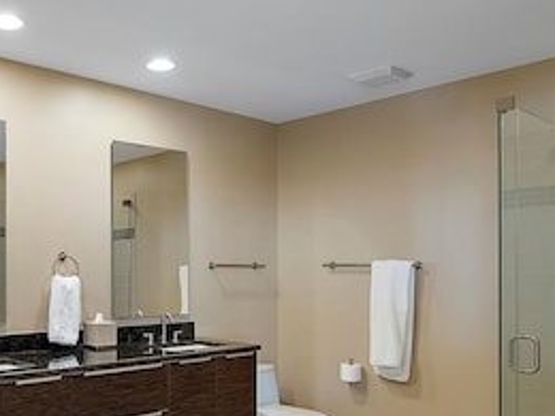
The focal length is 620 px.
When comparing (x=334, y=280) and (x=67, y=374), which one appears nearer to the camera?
(x=67, y=374)

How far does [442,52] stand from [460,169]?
77cm

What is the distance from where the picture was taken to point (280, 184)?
4.85m

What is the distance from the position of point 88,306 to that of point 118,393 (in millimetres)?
731

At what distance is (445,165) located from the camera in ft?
13.5

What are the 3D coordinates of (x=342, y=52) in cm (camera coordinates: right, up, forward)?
(29, 79, 347)

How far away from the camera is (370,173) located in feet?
14.4

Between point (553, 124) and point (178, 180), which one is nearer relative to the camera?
point (553, 124)

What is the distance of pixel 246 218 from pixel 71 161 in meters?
1.50

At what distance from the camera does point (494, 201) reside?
3924 mm

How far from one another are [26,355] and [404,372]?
7.64ft

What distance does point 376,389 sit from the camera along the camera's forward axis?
4198 mm

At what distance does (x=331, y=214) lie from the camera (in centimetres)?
453

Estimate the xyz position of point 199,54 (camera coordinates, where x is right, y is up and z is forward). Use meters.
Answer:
(-0.43, 0.80, 3.34)

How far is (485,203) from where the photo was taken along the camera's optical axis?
12.9 ft

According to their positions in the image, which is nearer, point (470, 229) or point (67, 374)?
point (67, 374)

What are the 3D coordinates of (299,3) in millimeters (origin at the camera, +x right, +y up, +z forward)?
(63, 861, 2835)

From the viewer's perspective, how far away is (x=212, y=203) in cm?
429

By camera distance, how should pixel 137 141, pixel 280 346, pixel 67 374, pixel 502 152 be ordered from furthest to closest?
pixel 280 346, pixel 137 141, pixel 502 152, pixel 67 374

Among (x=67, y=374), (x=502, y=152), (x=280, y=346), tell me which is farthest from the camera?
(x=280, y=346)

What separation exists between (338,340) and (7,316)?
2301 mm

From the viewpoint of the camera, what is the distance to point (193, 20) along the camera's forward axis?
2903mm

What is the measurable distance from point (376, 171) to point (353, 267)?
647 millimetres
